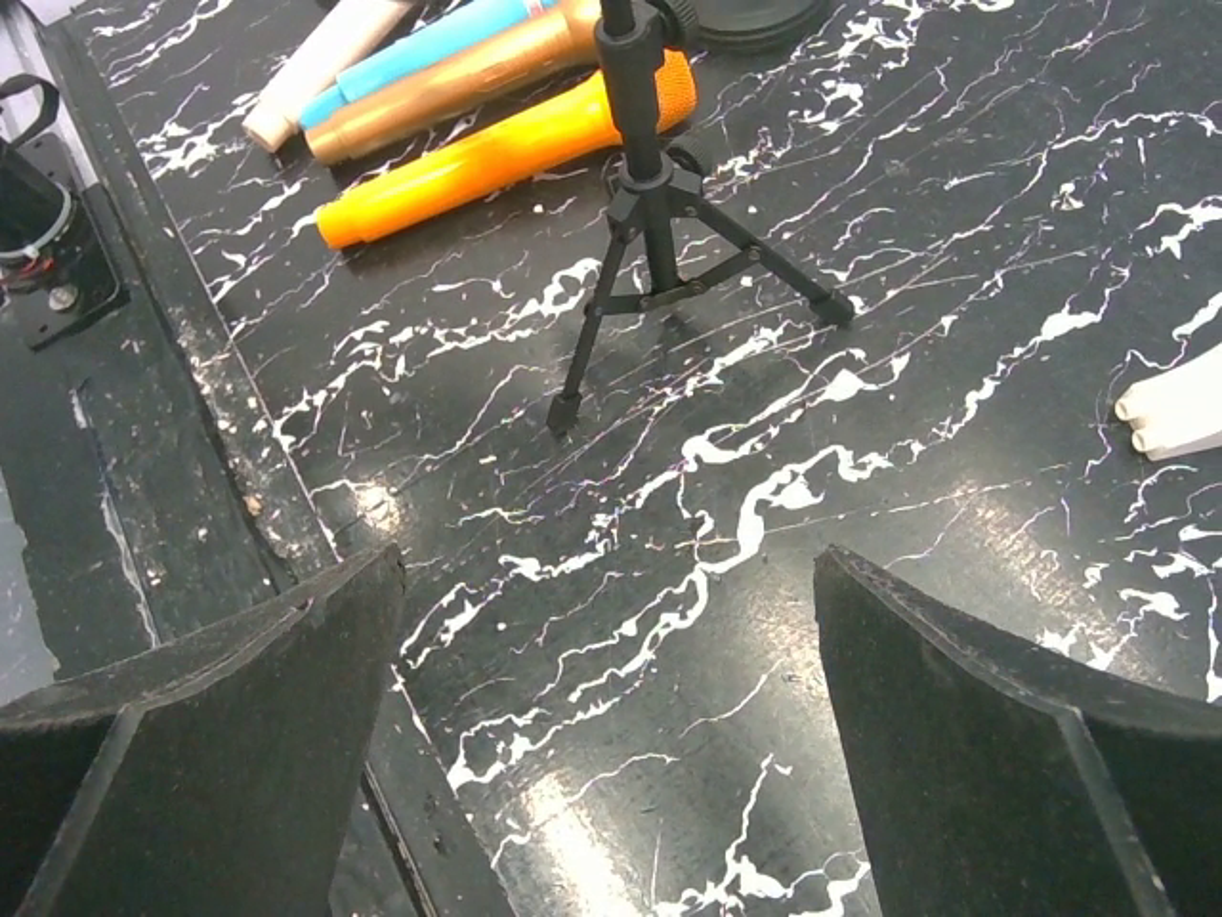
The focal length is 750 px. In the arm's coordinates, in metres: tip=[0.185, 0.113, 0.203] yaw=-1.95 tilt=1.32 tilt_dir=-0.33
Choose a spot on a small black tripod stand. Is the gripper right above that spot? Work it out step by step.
Small black tripod stand: pixel (659, 191)
Spot straight below the gripper: (684, 705)
Error right in the picture ≈ 0.005 m (measured in the arm's xy plane; from this camera angle, the point appears left of the landing spot)
Error up in the picture ≈ 0.190 m
Picture right, in the arm's axes = (cos(yaw), sin(yaw)) = (cos(-1.95), sin(-1.95)) = (-0.370, -0.929)
Picture up, in the arm's axes = (-sin(yaw), cos(yaw)) = (0.929, -0.370)
Move = error right * picture right + error up * picture up = 0.005 * (-0.370, -0.929) + 0.190 * (0.929, -0.370) = (0.175, -0.075) m
Goal = tip + move = (0.185, 0.113) + (0.175, -0.075) = (0.360, 0.038) m
Length of the move = sqrt(0.175^2 + (-0.075)^2) = 0.190 m
Lined up (within 0.02 m)? 0.190 >= 0.02, so no
